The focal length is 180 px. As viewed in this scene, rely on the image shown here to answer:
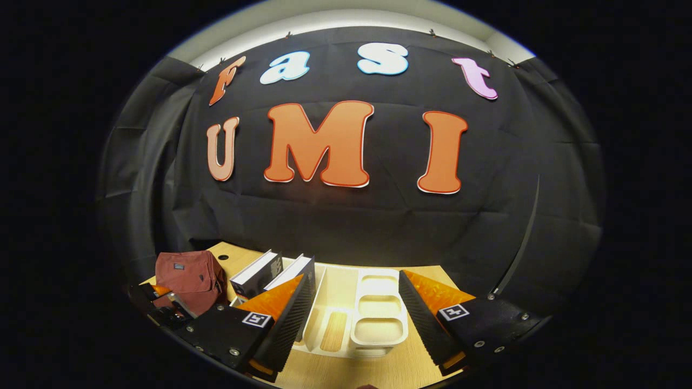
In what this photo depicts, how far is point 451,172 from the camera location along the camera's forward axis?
48.7cm

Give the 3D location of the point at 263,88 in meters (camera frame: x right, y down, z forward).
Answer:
(-0.331, -0.496, 0.490)

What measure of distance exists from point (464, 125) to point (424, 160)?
222 millimetres

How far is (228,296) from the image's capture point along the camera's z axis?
36.9 centimetres

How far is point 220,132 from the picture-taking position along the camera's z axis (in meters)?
0.552

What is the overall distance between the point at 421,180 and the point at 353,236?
0.324 meters

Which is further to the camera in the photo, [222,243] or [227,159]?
[222,243]

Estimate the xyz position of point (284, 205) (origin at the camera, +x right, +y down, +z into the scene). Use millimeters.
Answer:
(-225, 27, 591)

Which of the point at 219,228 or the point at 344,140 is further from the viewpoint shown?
the point at 219,228

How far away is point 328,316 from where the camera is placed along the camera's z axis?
366 millimetres

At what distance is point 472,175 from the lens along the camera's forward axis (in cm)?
48.5

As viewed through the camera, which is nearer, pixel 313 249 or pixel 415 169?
pixel 415 169

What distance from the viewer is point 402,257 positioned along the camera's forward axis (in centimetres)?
63.1

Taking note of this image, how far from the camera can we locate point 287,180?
55.1 centimetres

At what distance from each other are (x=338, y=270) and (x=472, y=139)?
62.7cm

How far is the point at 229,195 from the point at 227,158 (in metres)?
0.183

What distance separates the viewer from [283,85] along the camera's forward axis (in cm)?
48.1

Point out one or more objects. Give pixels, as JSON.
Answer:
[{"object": "books", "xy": [273, 273]}]
